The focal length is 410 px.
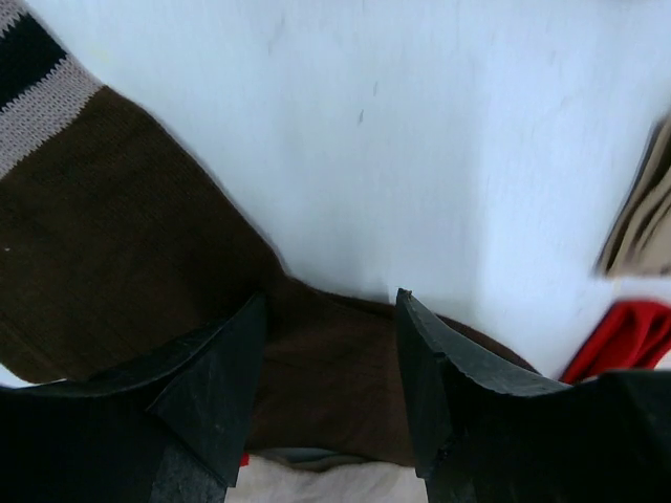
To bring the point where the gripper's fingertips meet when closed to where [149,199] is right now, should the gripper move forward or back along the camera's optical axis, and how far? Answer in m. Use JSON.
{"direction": "back", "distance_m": 0.028}

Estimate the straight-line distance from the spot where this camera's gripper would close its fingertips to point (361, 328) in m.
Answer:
0.02

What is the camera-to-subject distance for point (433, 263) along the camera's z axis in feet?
0.54

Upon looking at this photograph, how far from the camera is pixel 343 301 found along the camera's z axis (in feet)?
0.52

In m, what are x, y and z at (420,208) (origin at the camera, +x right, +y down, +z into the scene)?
(0.028, -0.015, 0.151)

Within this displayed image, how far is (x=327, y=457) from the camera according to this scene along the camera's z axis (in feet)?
0.62

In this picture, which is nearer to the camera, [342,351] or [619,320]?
[342,351]

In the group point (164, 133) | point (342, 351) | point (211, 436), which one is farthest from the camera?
point (342, 351)

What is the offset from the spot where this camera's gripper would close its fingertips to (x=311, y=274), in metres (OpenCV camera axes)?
(-0.007, -0.009, 0.004)

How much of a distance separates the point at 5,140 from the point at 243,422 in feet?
0.33

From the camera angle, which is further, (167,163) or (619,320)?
(619,320)

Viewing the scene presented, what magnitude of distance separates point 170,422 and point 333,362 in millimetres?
101

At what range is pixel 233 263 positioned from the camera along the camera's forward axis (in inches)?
5.39

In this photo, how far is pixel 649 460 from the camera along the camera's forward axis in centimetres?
3.0

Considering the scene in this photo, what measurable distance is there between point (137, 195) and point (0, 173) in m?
0.03

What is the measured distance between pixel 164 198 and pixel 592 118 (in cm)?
15.2

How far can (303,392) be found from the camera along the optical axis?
16.9cm

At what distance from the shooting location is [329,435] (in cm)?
18.3

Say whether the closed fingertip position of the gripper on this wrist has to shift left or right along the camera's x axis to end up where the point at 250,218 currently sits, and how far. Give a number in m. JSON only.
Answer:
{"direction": "left", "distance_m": 0.026}

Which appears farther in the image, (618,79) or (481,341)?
(481,341)

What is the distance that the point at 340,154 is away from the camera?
0.14 m

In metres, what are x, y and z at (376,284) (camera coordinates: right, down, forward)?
(0.013, 0.014, 0.162)

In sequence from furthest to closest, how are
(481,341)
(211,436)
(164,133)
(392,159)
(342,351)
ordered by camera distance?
(481,341) → (342,351) → (392,159) → (164,133) → (211,436)

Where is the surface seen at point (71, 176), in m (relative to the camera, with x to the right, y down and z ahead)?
(-0.076, -0.020, 0.113)

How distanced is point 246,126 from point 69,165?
0.163ft

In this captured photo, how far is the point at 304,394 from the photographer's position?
0.558ft

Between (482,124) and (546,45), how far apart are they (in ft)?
0.10
